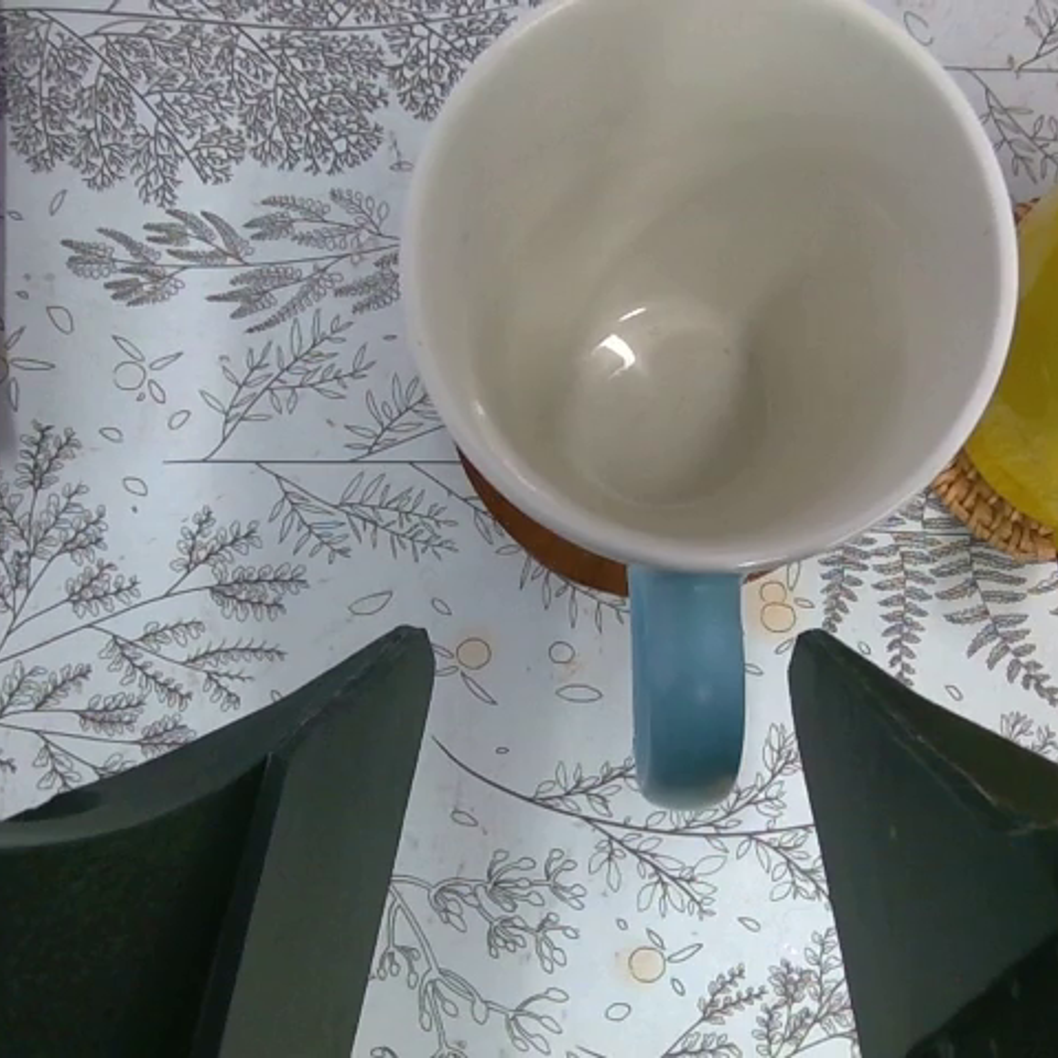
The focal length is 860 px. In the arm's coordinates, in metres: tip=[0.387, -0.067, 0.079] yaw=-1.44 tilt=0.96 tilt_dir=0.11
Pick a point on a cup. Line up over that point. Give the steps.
Cup: at (708, 236)
Where the gripper would land: (603, 638)
Error right in the picture ≈ 0.020 m
Error up in the picture ≈ 0.078 m
Picture right, in the arm's axes = (cos(yaw), sin(yaw)) = (cos(-1.44), sin(-1.44)) = (0.130, -0.991)
Picture up, in the arm's axes = (-sin(yaw), cos(yaw)) = (0.991, 0.130)
Move = error right · picture right + error up · picture up = 0.020 · (0.130, -0.991) + 0.078 · (0.991, 0.130) = (0.080, -0.010) m
Goal = tip + move = (0.387, -0.067) + (0.080, -0.010) = (0.467, -0.077) m
Distance to move = √(0.080² + (-0.010)²) = 0.081 m
Lined up to begin with (within 0.02 m)? 0.081 ≥ 0.02, so no
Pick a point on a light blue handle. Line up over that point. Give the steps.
Light blue handle: at (691, 662)
Where the gripper would land: (603, 638)
Error right in the picture ≈ 0.012 m
Error up in the picture ≈ -0.002 m
Picture right, in the arm's axes = (cos(yaw), sin(yaw)) = (cos(-1.44), sin(-1.44)) = (0.130, -0.991)
Picture up, in the arm's axes = (-sin(yaw), cos(yaw)) = (0.991, 0.130)
Move = error right · picture right + error up · picture up = 0.012 · (0.130, -0.991) + (-0.002) · (0.991, 0.130) = (0.000, -0.012) m
Goal = tip + move = (0.387, -0.067) + (0.000, -0.012) = (0.387, -0.079) m
Distance to move = √(0.000² + (-0.012)²) = 0.012 m
Lined up to begin with (within 0.02 m)? 0.012 < 0.02, so yes
